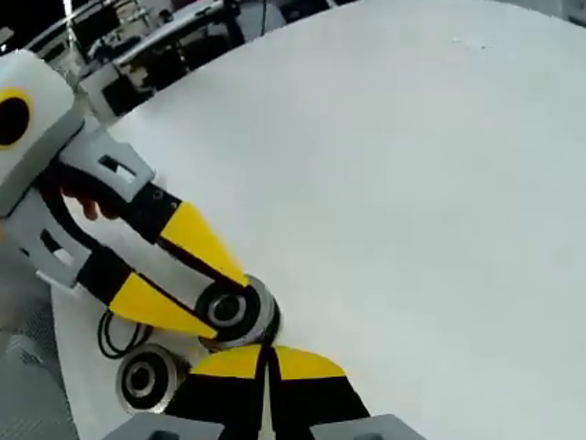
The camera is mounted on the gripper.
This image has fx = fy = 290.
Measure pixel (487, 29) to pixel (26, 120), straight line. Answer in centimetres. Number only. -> 59.5
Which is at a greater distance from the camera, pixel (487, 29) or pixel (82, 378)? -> pixel (487, 29)
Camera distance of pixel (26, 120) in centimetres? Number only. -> 8.5
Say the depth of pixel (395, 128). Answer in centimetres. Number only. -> 21.6
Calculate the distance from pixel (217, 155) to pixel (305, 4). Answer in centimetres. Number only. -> 184.7
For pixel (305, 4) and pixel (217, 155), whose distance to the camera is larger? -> pixel (305, 4)
